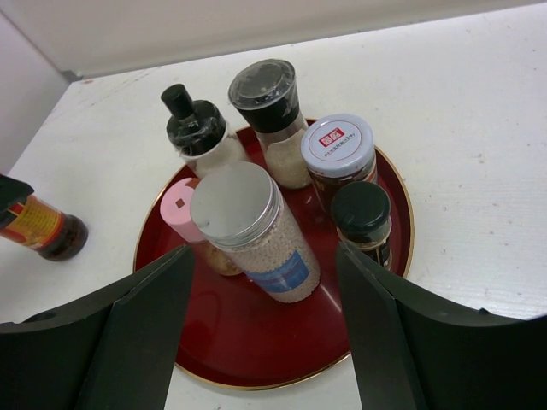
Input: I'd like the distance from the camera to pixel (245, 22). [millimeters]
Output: 566 mm
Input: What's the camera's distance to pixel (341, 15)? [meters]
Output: 0.522 m
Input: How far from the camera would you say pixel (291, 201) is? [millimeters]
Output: 380 mm
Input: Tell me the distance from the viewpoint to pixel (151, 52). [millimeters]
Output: 668 mm
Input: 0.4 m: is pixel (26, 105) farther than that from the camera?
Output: yes
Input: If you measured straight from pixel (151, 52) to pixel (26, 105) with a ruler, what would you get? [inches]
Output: 11.9 in
